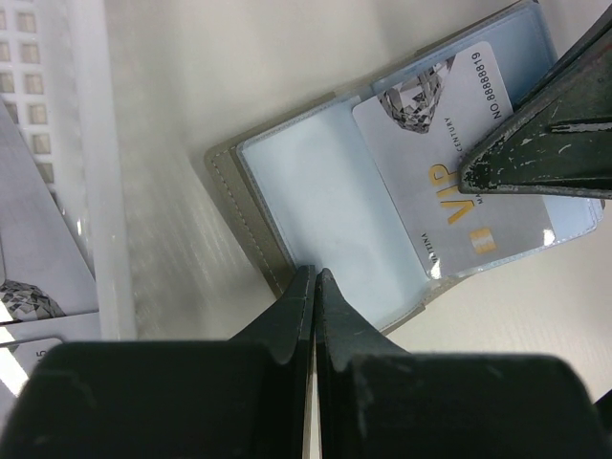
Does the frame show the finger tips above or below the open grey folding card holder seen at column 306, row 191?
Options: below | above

below

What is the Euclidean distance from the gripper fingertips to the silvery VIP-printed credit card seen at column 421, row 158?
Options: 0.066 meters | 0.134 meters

0.066 meters

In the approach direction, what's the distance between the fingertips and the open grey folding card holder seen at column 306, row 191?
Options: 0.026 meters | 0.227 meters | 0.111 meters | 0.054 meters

0.026 meters

